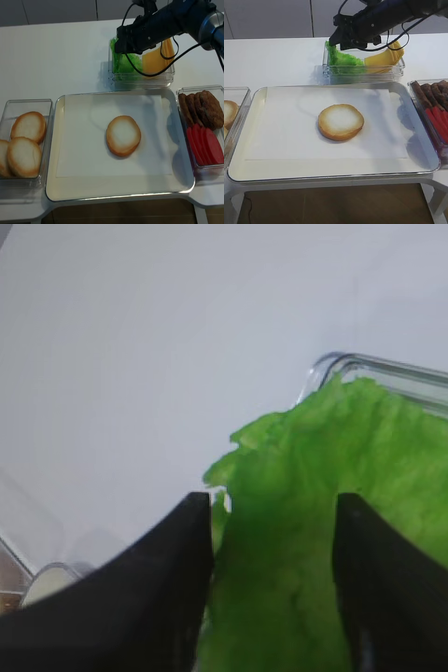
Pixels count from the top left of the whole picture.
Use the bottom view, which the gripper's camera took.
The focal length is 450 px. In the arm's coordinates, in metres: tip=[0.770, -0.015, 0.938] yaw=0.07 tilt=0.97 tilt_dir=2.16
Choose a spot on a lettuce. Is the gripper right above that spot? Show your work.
Lettuce: at (384, 505)
Going straight down, the gripper lands at: (279, 561)
Error right in the picture ≈ 0.016 m
Error up in the picture ≈ 0.021 m
Picture right, in the arm's axes = (cos(yaw), sin(yaw)) = (cos(0.07), sin(0.07)) = (0.998, 0.070)
Picture up, in the arm's axes = (-sin(yaw), cos(yaw)) = (-0.070, 0.998)
Move = error right · picture right + error up · picture up = 0.016 · (0.998, 0.070) + 0.021 · (-0.070, 0.998) = (0.014, 0.022) m
Target = tip + move = (0.770, -0.015) + (0.014, 0.022) = (0.784, 0.007) m
Distance to move = √(0.014² + 0.022²) = 0.026 m
Lined up (within 0.02 m)? 0.026 ≥ 0.02, so no
